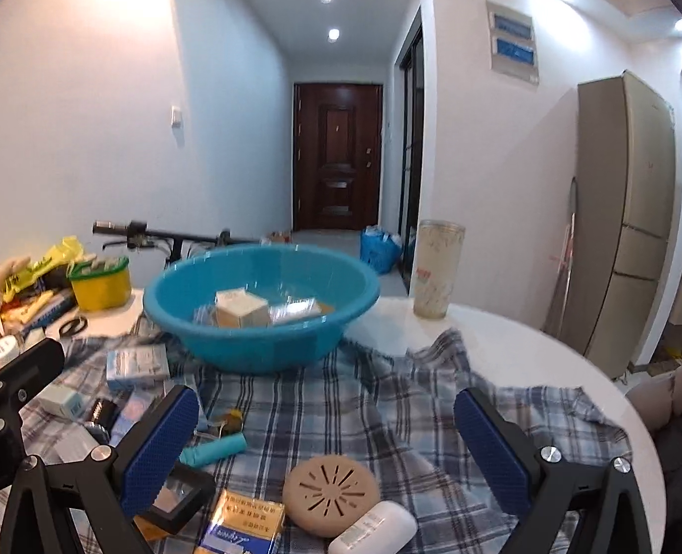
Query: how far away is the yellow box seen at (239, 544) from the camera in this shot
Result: 14.2 cm from the camera.
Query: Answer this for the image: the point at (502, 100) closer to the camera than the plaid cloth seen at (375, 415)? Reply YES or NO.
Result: NO.
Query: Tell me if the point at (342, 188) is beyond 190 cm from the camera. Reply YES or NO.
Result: YES.
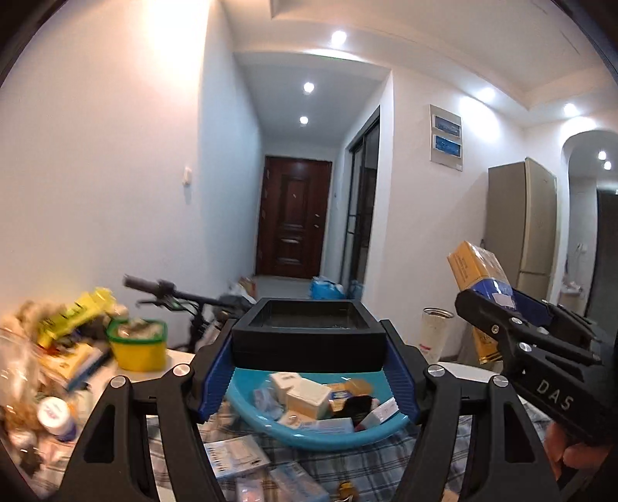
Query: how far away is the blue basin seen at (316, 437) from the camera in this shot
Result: 22.0 cm from the camera.
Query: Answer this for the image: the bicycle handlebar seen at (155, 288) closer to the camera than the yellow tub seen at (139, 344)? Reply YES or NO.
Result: NO.
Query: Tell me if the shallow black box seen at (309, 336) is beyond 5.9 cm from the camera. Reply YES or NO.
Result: YES.
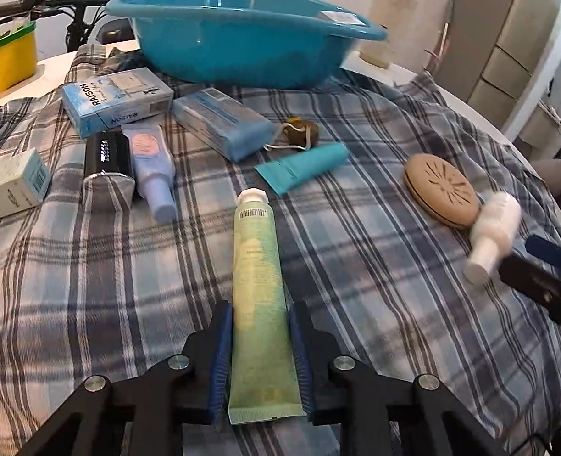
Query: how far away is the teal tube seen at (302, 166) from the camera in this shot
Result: 19.0 cm from the camera.
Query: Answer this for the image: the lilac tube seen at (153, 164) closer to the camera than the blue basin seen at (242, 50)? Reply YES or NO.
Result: YES.
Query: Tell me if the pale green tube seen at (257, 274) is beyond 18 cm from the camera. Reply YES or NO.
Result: NO.
